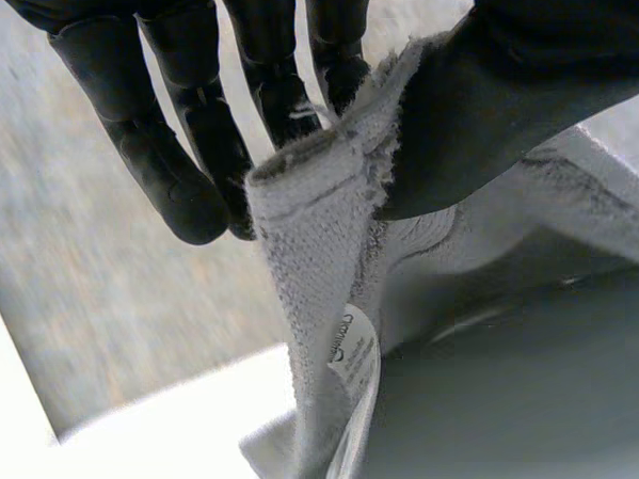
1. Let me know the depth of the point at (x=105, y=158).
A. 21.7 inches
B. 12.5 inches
A
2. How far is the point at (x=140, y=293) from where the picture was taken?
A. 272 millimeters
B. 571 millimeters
B
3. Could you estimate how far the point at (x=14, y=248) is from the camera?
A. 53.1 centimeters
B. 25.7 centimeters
A
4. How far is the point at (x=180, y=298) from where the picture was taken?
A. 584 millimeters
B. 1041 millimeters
A
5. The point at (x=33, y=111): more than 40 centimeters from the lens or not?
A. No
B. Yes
B
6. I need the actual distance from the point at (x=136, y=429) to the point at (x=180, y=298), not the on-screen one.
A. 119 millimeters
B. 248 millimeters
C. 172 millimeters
C
